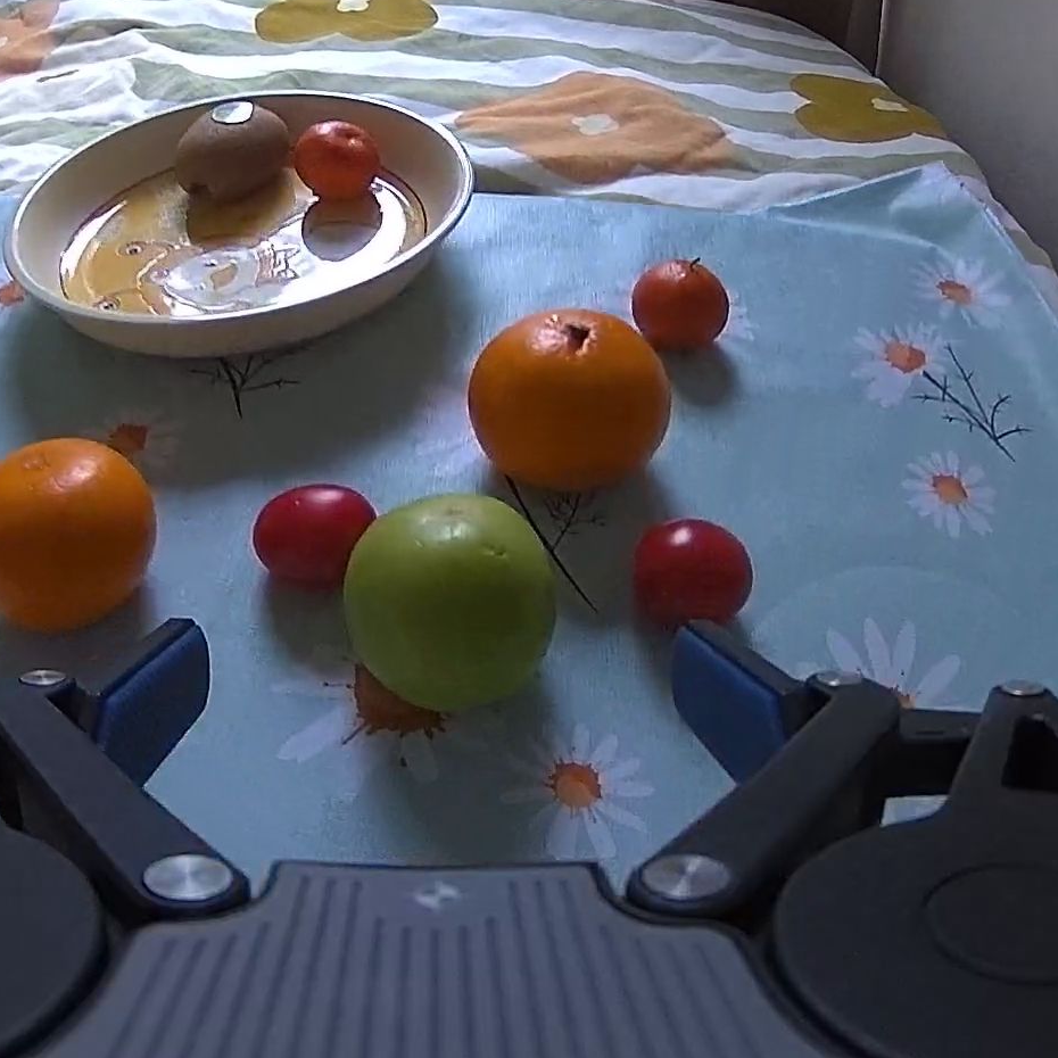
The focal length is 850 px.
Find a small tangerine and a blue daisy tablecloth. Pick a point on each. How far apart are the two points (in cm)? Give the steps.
Small tangerine: pixel (678, 302), depth: about 30.0 cm
Blue daisy tablecloth: pixel (937, 415), depth: about 28.8 cm
Offset in the image plane: about 11.4 cm
Depth offset = 30.0 - 28.8 = 1.2 cm
Total distance = sqrt(offset in the image plane^2 + depth offset^2) = sqrt(11.4^2 + 1.2^2) = 11.5 cm
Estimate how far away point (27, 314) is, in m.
0.337
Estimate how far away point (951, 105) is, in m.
1.054
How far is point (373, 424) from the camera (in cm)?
28.7
